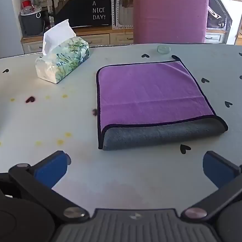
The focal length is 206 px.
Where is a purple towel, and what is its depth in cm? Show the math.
Pixel: (152, 93)
Edge pixels: (94, 110), (206, 96)
Size in pixels = √((206 − 94)² + (110 − 96)²) = 113 px
Actual size ≈ 30.4 cm
Depth = focal length × actual size ÷ size in pixels = 206 × 30.4 ÷ 113 = 55.4 cm
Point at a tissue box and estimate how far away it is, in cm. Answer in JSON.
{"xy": [63, 60], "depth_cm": 56.9}
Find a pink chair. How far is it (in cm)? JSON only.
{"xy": [169, 16], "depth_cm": 180.1}
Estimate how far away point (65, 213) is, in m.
0.062
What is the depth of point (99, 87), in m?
0.568
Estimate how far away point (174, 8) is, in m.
1.757
